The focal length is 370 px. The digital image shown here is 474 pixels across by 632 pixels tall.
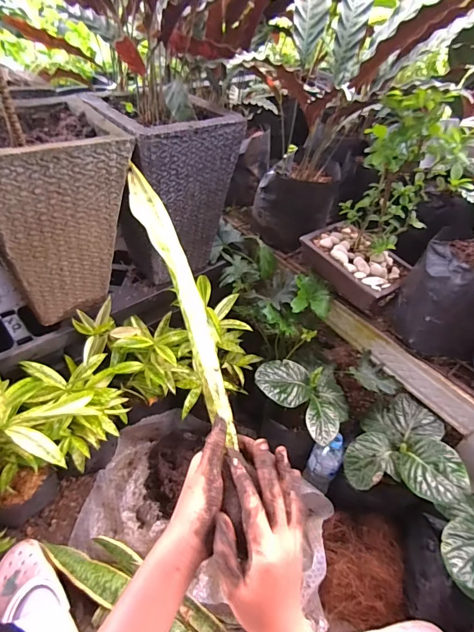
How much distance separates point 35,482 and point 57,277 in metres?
0.392

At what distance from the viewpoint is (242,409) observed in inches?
41.39

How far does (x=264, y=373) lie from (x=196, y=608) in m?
0.451

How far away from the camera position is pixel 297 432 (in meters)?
0.829

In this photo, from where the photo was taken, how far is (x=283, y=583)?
1.119ft

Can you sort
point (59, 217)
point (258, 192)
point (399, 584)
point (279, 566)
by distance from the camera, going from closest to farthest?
point (279, 566) → point (59, 217) → point (399, 584) → point (258, 192)

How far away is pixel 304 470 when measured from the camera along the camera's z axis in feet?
2.798

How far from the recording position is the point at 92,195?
1.942 feet

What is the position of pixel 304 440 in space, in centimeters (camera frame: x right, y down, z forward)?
(15.0, 27.6, 83.0)

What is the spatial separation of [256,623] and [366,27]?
1.012m

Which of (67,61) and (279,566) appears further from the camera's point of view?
(67,61)

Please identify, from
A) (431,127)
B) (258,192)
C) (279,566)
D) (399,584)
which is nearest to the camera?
(279,566)

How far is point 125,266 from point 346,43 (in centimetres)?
69.7

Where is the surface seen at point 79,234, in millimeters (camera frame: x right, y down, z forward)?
(-272, -141, 632)

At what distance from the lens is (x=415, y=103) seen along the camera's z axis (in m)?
0.661

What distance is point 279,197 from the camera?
0.887 meters

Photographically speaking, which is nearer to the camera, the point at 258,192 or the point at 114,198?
the point at 114,198

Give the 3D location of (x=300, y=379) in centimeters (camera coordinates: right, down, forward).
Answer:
(14.3, 14.4, 84.2)

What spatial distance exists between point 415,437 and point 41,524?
2.648 ft

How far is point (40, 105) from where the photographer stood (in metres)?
0.634

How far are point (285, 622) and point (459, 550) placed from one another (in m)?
0.440

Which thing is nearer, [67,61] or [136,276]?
[136,276]

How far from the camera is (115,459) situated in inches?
35.67
